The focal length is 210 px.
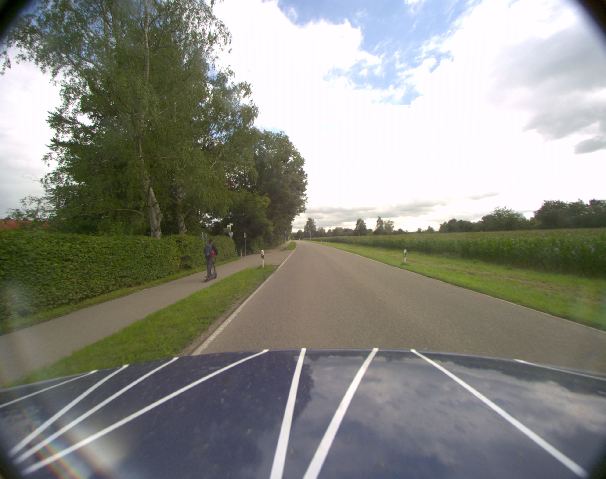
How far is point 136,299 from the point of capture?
25.9ft

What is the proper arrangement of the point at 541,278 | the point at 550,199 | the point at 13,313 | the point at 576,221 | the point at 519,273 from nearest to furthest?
the point at 13,313 < the point at 541,278 < the point at 519,273 < the point at 576,221 < the point at 550,199

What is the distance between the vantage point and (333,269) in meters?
11.2

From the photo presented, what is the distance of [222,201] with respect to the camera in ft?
60.2

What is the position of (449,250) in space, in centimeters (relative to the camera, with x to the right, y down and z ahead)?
(1203, 71, 1763)

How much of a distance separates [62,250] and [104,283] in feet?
5.98

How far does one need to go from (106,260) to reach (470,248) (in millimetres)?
21412

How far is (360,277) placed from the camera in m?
8.78

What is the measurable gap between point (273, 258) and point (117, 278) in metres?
12.9

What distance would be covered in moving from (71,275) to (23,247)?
136 cm

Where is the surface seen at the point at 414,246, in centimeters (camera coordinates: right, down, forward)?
(1197, 45, 2318)

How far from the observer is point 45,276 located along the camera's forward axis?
5.91 metres

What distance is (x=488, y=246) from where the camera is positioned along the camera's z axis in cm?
1407

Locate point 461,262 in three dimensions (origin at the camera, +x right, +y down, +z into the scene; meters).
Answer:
(10.45, 1.34, 14.18)

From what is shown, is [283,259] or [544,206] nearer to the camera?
[283,259]

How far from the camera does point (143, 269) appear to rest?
9.69 metres

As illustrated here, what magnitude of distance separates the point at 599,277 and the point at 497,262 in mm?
4726

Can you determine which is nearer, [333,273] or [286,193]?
[333,273]

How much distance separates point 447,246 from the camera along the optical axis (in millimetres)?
17826

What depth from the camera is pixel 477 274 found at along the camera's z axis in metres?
9.70

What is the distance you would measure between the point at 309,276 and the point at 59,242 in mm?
8403

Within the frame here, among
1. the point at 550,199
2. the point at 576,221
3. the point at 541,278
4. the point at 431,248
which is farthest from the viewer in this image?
the point at 550,199

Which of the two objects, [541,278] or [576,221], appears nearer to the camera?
[541,278]
